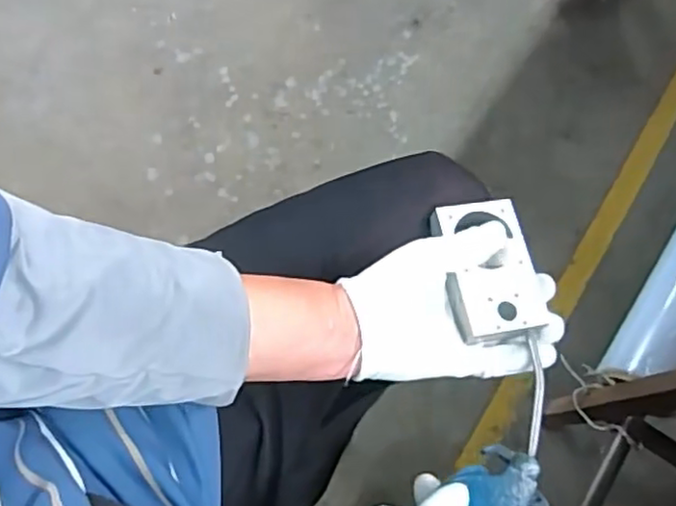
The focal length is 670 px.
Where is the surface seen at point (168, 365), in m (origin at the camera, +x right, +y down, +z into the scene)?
(-0.090, 0.060, 0.355)

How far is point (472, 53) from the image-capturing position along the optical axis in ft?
3.750

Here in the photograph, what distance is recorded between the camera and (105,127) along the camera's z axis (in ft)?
3.749

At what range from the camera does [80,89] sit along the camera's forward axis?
3.823ft

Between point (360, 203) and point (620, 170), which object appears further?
point (620, 170)

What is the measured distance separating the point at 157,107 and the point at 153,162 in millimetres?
105

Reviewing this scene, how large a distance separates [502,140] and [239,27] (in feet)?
1.619

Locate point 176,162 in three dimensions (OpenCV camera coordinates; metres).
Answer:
(-0.268, -0.151, 1.113)

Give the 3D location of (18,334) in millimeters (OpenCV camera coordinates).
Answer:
(-151, 39, 318)

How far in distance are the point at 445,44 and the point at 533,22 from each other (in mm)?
154

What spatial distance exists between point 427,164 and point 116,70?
2.684 feet

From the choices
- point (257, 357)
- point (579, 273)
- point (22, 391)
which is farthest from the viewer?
point (579, 273)

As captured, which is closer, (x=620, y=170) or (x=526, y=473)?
(x=526, y=473)

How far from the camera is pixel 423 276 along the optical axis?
46.2 cm

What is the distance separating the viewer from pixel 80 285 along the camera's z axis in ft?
1.085

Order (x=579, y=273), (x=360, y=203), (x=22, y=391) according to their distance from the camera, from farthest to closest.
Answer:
(x=579, y=273) → (x=360, y=203) → (x=22, y=391)

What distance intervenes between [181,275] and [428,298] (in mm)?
177

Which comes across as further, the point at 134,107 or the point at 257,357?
the point at 134,107

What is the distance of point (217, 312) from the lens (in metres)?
0.371

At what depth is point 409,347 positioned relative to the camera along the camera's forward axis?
0.454 metres

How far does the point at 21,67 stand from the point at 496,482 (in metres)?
1.114

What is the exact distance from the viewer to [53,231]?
339mm

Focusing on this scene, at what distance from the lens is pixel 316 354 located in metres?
0.418
